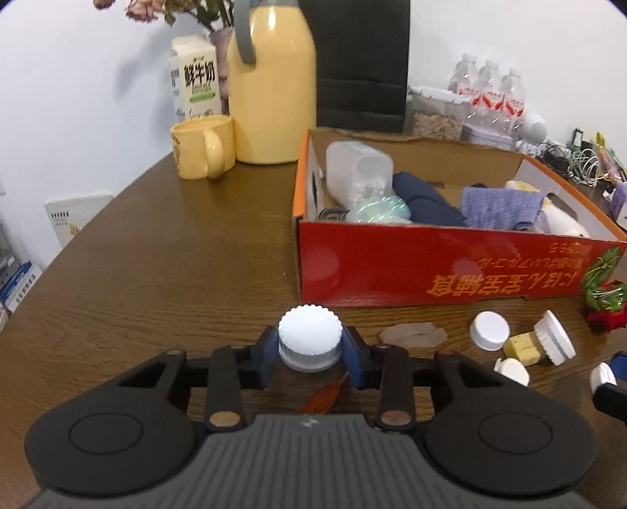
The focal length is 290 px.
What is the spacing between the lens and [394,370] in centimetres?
8.6

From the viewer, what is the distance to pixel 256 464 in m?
0.045

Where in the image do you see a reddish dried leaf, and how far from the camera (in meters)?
(325, 396), 0.140 meters

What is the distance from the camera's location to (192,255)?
9.87 inches

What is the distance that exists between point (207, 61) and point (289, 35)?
177 mm

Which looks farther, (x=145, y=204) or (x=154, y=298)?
(x=145, y=204)

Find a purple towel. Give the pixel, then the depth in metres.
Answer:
(498,207), 0.222 metres

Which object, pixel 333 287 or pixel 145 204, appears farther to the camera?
pixel 145 204

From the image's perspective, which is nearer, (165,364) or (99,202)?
(165,364)

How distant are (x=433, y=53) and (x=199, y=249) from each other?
0.625 meters

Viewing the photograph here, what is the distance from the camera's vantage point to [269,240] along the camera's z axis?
0.871 feet

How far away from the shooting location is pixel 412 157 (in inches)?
13.76

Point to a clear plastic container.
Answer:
(359, 172)

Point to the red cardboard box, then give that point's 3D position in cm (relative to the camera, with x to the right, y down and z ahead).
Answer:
(431, 269), at (7.5, 0.5, 17.3)

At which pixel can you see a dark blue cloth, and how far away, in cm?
[423,199], 23.2 cm

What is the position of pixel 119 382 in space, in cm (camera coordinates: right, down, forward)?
(-5.8, 3.6, 6.9)

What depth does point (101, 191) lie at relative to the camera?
74.4 cm

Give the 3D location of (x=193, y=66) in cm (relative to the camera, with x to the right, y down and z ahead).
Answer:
(-20.4, -33.8, 39.3)

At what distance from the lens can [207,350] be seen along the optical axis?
0.173 metres

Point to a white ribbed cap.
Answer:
(309, 333)

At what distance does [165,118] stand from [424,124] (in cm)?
60.7

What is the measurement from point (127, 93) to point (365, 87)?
1.975 ft

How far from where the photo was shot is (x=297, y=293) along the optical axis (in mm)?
214
